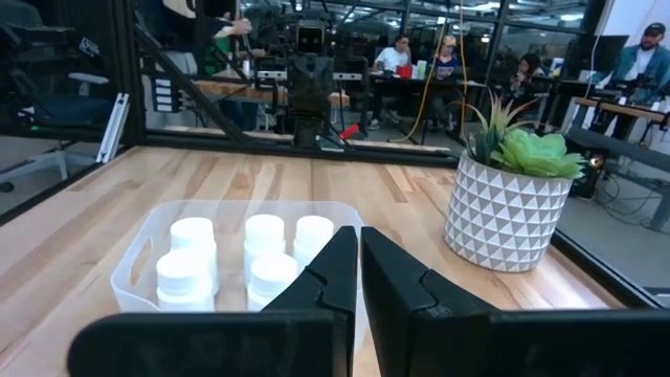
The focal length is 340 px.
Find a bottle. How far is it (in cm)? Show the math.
Position in the image: (184, 282)
Opposite edges: (157, 281), (210, 281)
Apparent size = 210 - 157 = 53 px
Physical size ~ 3.8 cm
Depth = focal length * physical size / apparent size = 340 * 3.8 / 53 = 24.4 cm
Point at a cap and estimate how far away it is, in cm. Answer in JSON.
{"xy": [652, 26], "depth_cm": 320.4}
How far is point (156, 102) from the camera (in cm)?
74.5
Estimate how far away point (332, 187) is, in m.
0.62
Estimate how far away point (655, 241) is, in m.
2.50
